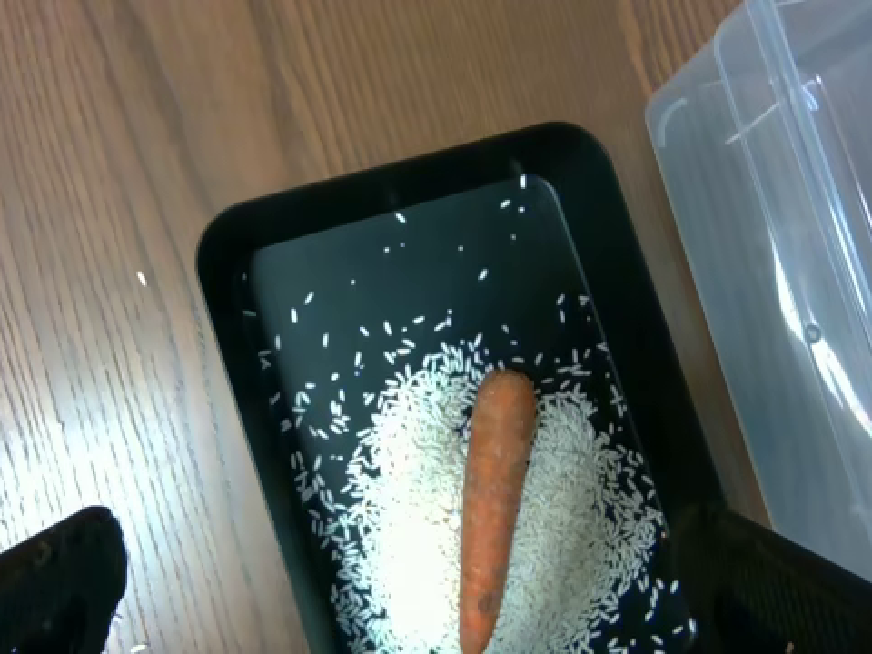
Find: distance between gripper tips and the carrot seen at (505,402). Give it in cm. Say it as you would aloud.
Seventeen centimetres.

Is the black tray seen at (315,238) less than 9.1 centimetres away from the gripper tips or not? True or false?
False.

